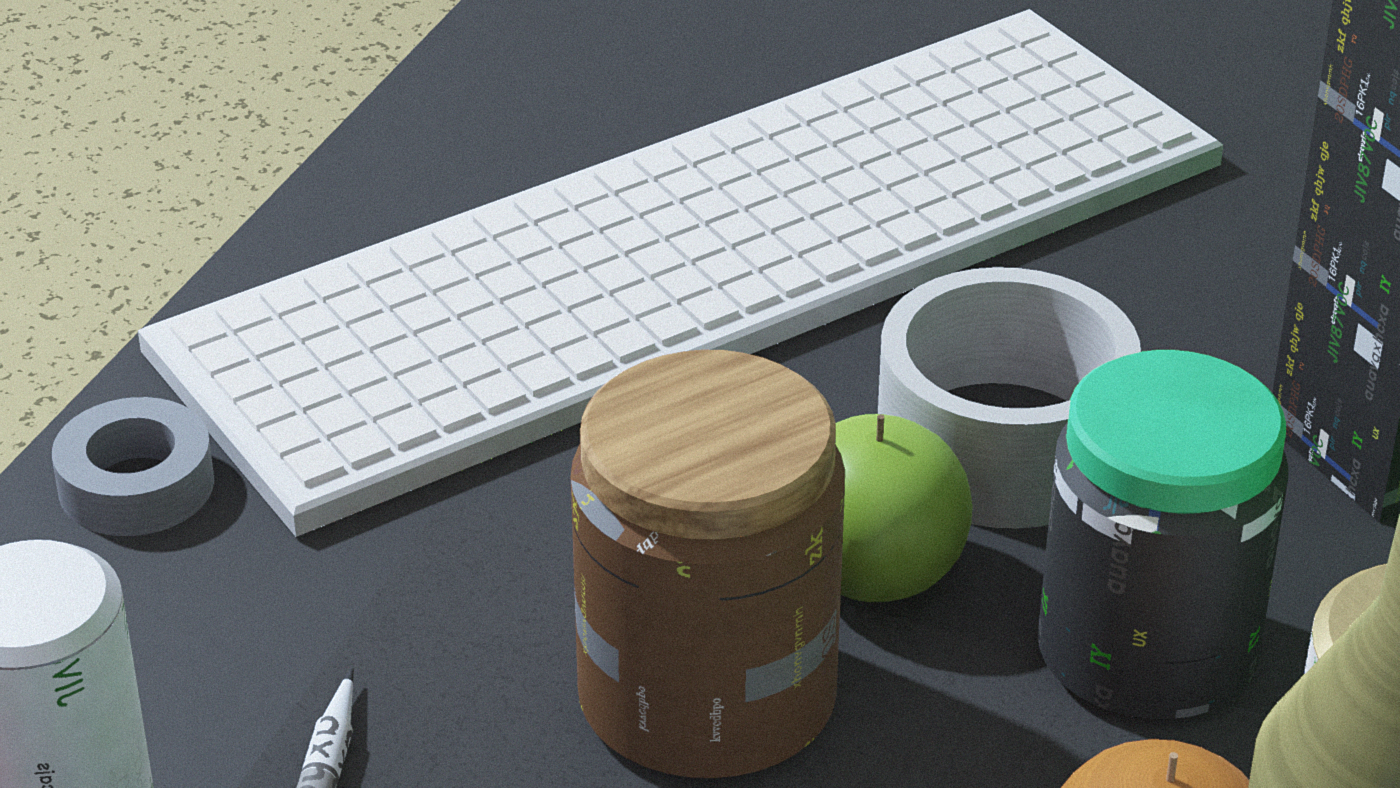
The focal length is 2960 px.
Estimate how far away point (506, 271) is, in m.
1.157
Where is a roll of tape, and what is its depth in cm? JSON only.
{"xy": [1005, 348], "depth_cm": 111.9}
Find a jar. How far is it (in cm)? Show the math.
Location: (1163, 534)
Edges: (1146, 718), (1182, 351)
Apparent span = sqrt((1182 - 1146)^2 + (718 - 351)^2) = 369 px
True span: about 12.2 cm
Distance from the camera = focal length * true span / apparent span = 2960 * 12.2 / 369 = 97.9 cm
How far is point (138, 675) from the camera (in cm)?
100.3
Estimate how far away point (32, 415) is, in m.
2.370
